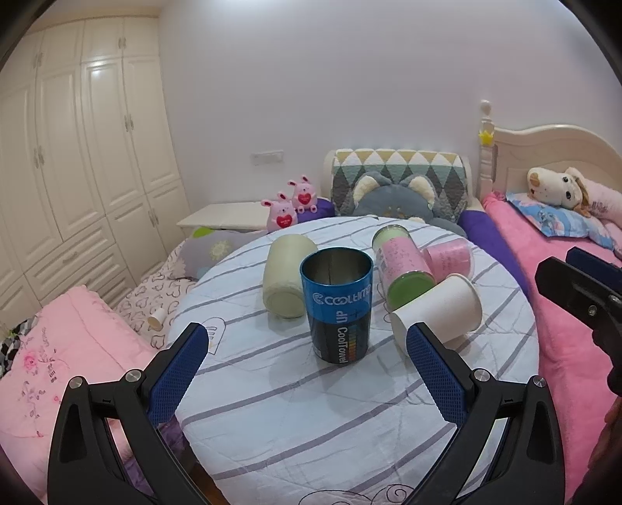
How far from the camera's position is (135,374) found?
0.205 feet

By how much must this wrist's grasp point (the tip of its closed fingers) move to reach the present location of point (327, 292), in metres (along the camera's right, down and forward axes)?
(0.018, -0.005, 0.062)

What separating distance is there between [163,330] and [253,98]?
1415 millimetres

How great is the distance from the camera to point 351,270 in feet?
0.81

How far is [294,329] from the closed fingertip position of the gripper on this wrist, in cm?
17.3

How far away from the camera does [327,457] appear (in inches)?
5.85

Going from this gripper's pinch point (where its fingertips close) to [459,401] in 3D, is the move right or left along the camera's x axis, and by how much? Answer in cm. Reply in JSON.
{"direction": "right", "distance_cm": 5.2}

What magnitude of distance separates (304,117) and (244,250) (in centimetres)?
107.7

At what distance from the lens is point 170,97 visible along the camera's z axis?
1.45 metres

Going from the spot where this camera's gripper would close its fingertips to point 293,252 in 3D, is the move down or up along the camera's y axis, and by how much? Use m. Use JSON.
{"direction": "up", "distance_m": 0.039}

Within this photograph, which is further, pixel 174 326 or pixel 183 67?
pixel 183 67

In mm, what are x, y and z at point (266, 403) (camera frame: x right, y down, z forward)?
(-39, 148, 205)

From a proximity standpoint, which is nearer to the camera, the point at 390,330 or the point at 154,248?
the point at 390,330

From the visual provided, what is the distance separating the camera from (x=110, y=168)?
4.038 feet

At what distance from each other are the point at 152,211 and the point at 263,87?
1.29m

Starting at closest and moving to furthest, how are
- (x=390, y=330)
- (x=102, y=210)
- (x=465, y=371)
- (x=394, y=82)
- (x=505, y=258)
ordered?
(x=465, y=371) < (x=390, y=330) < (x=505, y=258) < (x=394, y=82) < (x=102, y=210)

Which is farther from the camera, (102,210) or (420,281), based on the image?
(102,210)

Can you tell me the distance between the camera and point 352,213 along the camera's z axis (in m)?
1.06

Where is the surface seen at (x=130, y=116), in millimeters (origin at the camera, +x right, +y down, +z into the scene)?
(-1366, -1083, 1255)

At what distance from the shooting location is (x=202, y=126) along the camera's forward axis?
1.51m

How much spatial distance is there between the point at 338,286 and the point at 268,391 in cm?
13.6

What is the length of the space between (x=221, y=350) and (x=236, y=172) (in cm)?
157.6

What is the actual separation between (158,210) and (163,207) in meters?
0.06

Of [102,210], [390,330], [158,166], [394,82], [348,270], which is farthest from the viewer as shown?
[158,166]

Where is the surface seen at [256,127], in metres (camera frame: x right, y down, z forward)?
(-0.314, -0.820, 1.366)

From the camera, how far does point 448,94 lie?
83.6 cm

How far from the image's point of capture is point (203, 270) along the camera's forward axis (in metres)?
1.18
